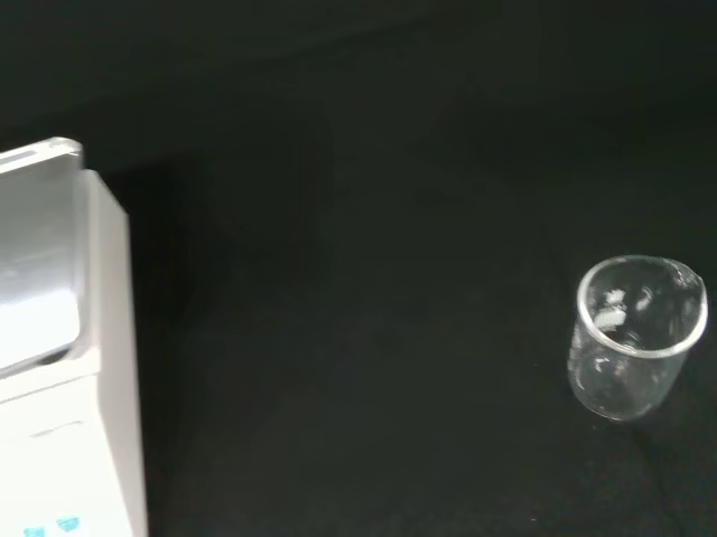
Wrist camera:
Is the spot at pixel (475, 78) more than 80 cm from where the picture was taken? No.
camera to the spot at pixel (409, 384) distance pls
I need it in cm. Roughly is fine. Approximately 38 cm.
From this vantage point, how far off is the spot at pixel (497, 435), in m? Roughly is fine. Approximately 0.35 m.
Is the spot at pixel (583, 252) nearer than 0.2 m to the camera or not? No.
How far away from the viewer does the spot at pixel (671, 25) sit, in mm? Approximately 520 mm.
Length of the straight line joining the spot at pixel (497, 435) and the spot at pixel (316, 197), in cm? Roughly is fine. Approximately 20 cm.
